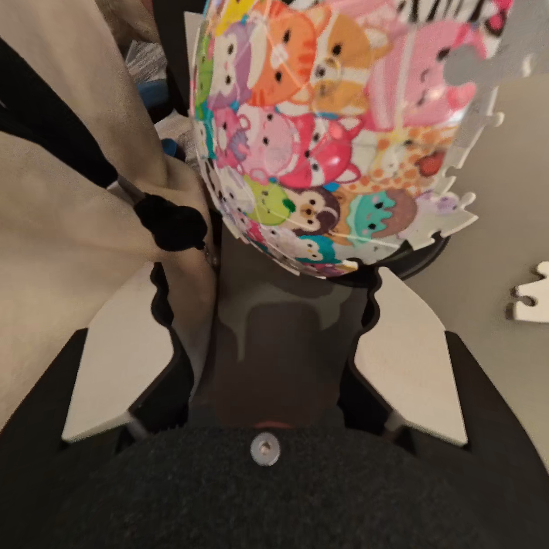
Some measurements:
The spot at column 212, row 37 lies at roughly 6.5 centimeters from the camera.
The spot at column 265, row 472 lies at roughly 4.5 centimeters from the camera.
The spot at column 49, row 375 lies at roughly 6.4 centimeters from the camera.
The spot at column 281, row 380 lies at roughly 14.7 centimeters from the camera.
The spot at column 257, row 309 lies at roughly 17.2 centimeters from the camera.
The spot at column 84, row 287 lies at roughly 12.4 centimeters from the camera.
